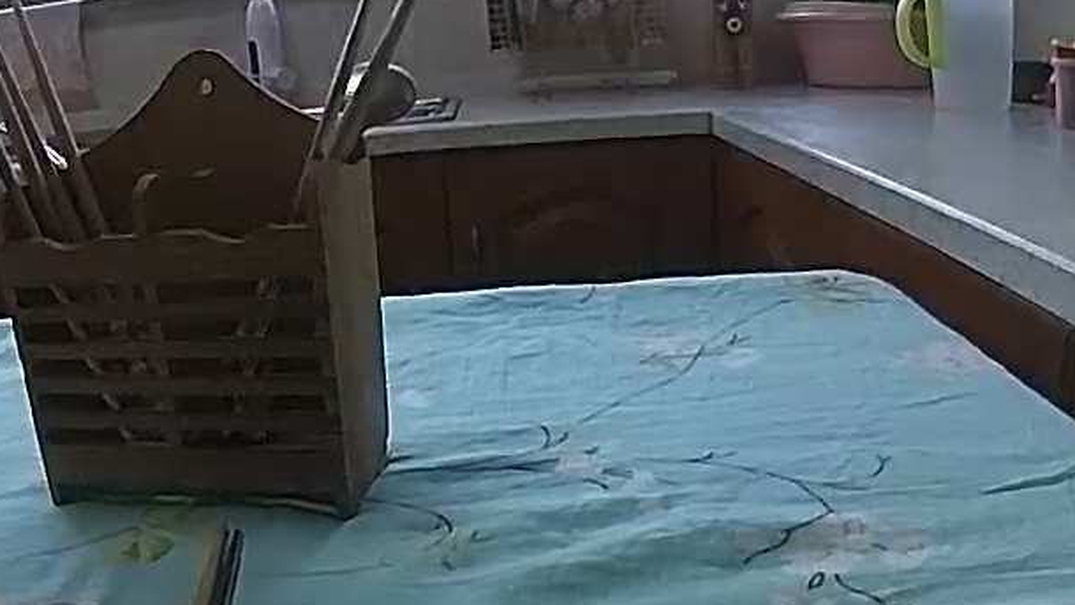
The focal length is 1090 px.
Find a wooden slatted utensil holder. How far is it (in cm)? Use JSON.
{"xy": [205, 351], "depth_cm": 42.3}
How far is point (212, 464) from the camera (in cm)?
43.7
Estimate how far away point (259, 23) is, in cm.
179.7
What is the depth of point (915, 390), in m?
0.48
